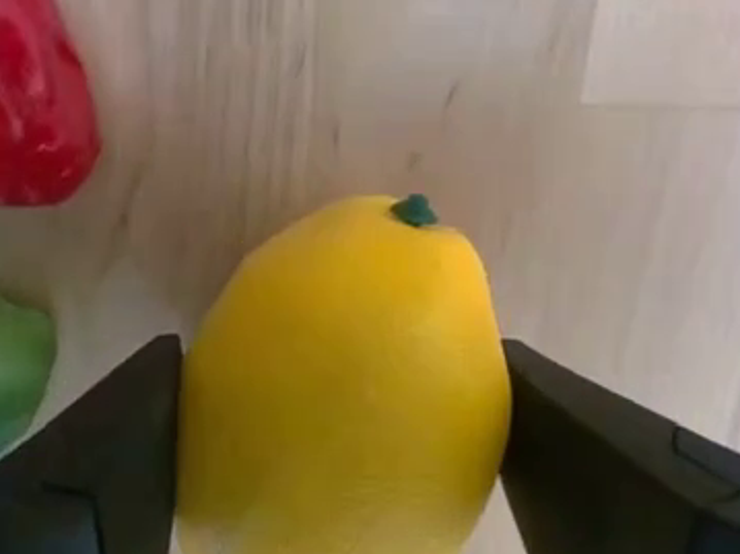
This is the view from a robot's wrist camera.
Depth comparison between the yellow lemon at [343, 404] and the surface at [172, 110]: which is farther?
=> The surface at [172, 110] is deeper.
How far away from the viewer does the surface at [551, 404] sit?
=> 8.8 centimetres from the camera.
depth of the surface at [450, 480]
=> 8.4 centimetres from the camera.
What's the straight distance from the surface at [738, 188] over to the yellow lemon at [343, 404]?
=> I get 9.6 centimetres.
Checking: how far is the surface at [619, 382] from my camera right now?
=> Close to 14.7 centimetres.
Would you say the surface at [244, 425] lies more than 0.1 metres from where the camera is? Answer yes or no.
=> no
